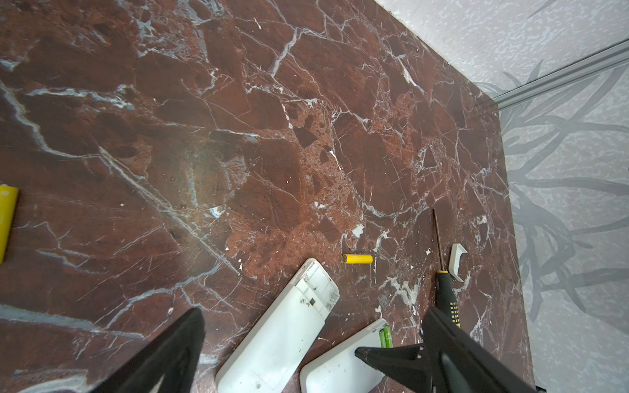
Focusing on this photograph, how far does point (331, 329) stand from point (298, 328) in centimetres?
5.7

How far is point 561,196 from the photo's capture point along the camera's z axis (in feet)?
1.828

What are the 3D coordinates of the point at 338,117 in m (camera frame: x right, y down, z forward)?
(0.035, -0.099, 0.297)

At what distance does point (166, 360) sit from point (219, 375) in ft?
0.452

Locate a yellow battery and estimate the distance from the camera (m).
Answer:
(357,259), 0.269 m

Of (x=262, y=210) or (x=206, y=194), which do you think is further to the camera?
(x=262, y=210)

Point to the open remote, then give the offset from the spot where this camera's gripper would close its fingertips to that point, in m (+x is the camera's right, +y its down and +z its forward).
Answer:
[282,326], offset (-0.027, 0.060, 0.106)

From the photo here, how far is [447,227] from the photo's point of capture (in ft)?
1.329

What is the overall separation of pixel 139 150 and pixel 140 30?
98 mm

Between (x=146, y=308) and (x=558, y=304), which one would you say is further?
(x=558, y=304)

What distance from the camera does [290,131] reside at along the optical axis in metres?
0.253

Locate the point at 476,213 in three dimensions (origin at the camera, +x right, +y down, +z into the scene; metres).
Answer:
(0.355, 0.036, 0.478)

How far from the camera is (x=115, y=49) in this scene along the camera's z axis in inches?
6.91

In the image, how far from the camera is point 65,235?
147 mm

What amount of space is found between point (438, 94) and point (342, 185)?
335mm

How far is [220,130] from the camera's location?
0.692 ft

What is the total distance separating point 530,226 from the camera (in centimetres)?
59.9

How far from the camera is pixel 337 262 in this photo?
263mm

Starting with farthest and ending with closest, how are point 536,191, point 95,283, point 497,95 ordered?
point 497,95 > point 536,191 > point 95,283
